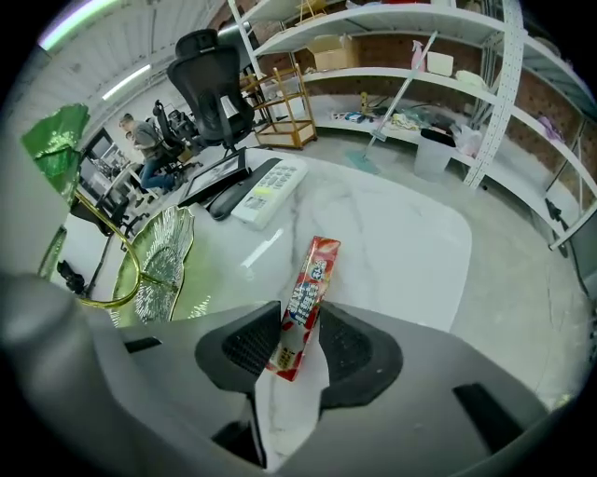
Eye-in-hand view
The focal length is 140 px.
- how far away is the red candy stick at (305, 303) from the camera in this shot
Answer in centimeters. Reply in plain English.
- The camera is 10 cm from the red candy stick at (305, 303).
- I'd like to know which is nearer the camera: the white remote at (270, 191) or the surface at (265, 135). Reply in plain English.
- The white remote at (270, 191) is closest.
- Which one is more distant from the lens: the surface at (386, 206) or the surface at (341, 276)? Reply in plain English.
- The farther one is the surface at (386, 206).
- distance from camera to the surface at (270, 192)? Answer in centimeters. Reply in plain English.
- Its depth is about 17 cm.
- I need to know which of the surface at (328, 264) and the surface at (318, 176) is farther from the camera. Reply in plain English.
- I think the surface at (318, 176).
